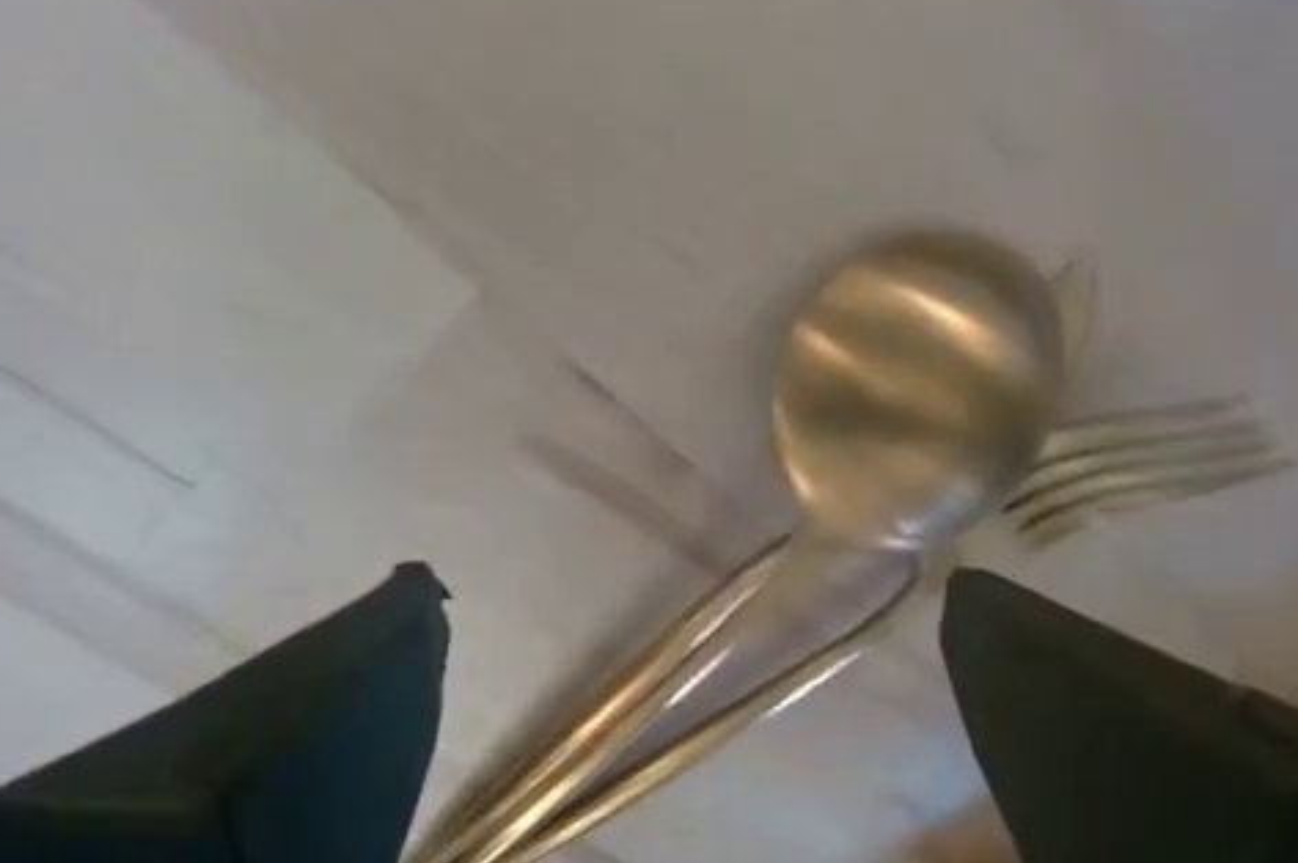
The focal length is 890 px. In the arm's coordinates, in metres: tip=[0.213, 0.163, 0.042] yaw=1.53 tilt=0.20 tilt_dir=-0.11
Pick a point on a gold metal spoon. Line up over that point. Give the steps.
Gold metal spoon: pixel (906, 416)
Going straight down, the gripper lands at: (681, 400)
Error right in the picture ≈ 0.037 m
Error up in the picture ≈ 0.003 m
Picture right, in the arm's axes = (cos(yaw), sin(yaw)) = (cos(1.53), sin(1.53)) = (0.041, 0.999)
Picture up, in the arm's axes = (-sin(yaw), cos(yaw)) = (-0.999, 0.041)
Move = error right · picture right + error up · picture up = 0.037 · (0.041, 0.999) + 0.003 · (-0.999, 0.041) = (-0.001, 0.037) m
Target = tip + move = (0.213, 0.163) + (-0.001, 0.037) = (0.212, 0.200) m
Length of the move = √((-0.001)² + 0.037²) = 0.037 m
Lined up already (within 0.02 m)? 0.037 ≥ 0.02, so no
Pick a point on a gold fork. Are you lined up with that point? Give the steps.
Gold fork: pixel (1139, 463)
Going straight down, the gripper lands at: (681, 400)
Error right in the picture ≈ 0.084 m
Error up in the picture ≈ -0.011 m
Picture right, in the arm's axes = (cos(yaw), sin(yaw)) = (cos(1.53), sin(1.53)) = (0.041, 0.999)
Picture up, in the arm's axes = (-sin(yaw), cos(yaw)) = (-0.999, 0.041)
Move = error right · picture right + error up · picture up = 0.084 · (0.041, 0.999) + (-0.011) · (-0.999, 0.041) = (0.014, 0.083) m
Target = tip + move = (0.213, 0.163) + (0.014, 0.083) = (0.227, 0.246) m
Length of the move = √(0.014² + 0.083²) = 0.084 m
Lined up (within 0.02 m)? 0.084 ≥ 0.02, so no
